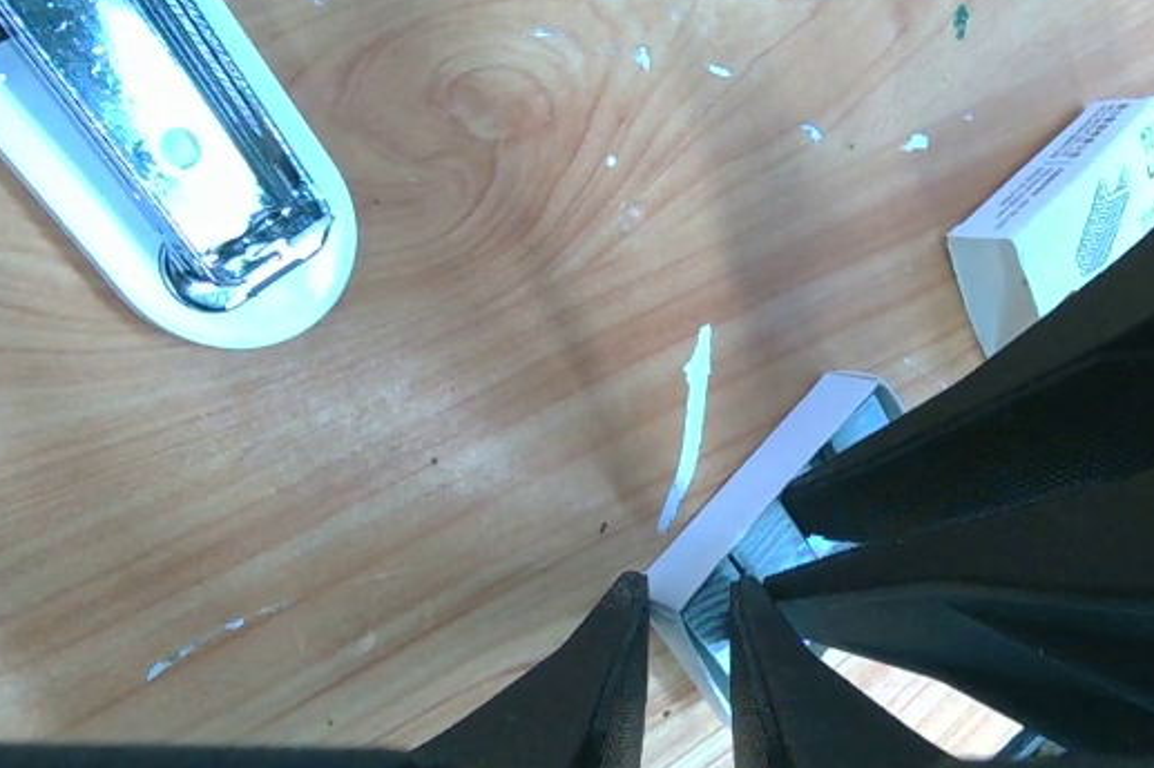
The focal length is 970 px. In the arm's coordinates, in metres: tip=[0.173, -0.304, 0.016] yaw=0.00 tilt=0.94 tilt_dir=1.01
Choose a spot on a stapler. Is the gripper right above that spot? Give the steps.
Stapler: pixel (108, 121)
Where the gripper would land: (684, 596)
Offset right in the image ~ -0.075 m
Offset up in the image ~ 0.059 m
Image right, in the arm's axes = (cos(yaw), sin(yaw)) = (cos(0.00), sin(0.00)) = (1.000, 0.000)
Image up, in the arm's axes = (-sin(yaw), cos(yaw)) = (0.000, 1.000)
Move = offset right * image right + offset up * image up = -0.075 * (1.000, 0.000) + 0.059 * (0.000, 1.000) = (-0.075, 0.059) m
Goal = tip + move = (0.173, -0.304) + (-0.075, 0.059) = (0.098, -0.245) m
Distance to move = sqrt((-0.075)**2 + 0.059**2) = 0.095 m
Lined up (within 0.02 m)? 0.095 >= 0.02, so no
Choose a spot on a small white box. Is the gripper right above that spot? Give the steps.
Small white box: pixel (1072, 202)
Where the gripper would land: (684, 596)
Offset right in the image ~ 0.082 m
Offset up in the image ~ 0.068 m
Image right, in the arm's axes = (cos(yaw), sin(yaw)) = (cos(0.00), sin(0.00)) = (1.000, 0.000)
Image up, in the arm's axes = (-sin(yaw), cos(yaw)) = (0.000, 1.000)
Move = offset right * image right + offset up * image up = 0.082 * (1.000, 0.000) + 0.068 * (0.000, 1.000) = (0.082, 0.068) m
Goal = tip + move = (0.173, -0.304) + (0.082, 0.068) = (0.255, -0.236) m
Distance to move = sqrt(0.082**2 + 0.068**2) = 0.107 m
Lined up (within 0.02 m)? 0.107 >= 0.02, so no
